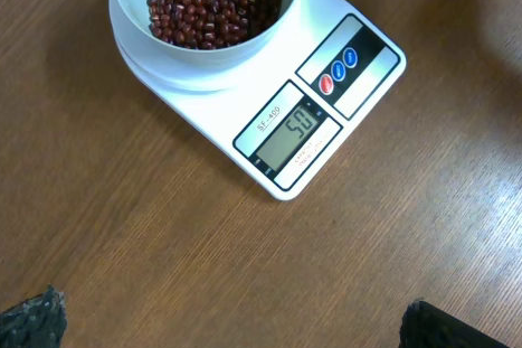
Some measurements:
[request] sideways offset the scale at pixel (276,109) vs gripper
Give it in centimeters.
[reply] 2.9 to the right
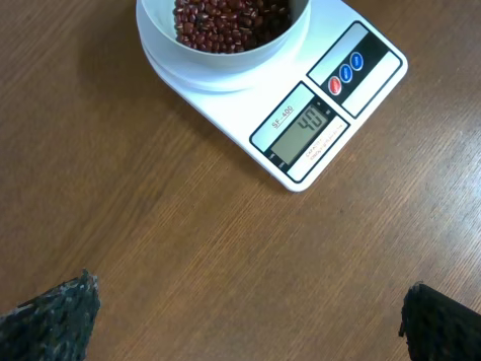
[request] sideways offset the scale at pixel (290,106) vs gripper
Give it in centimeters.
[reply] 2.9 to the right
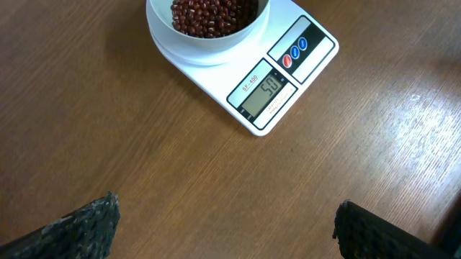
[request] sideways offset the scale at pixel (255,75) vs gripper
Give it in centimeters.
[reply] 2.9 to the right
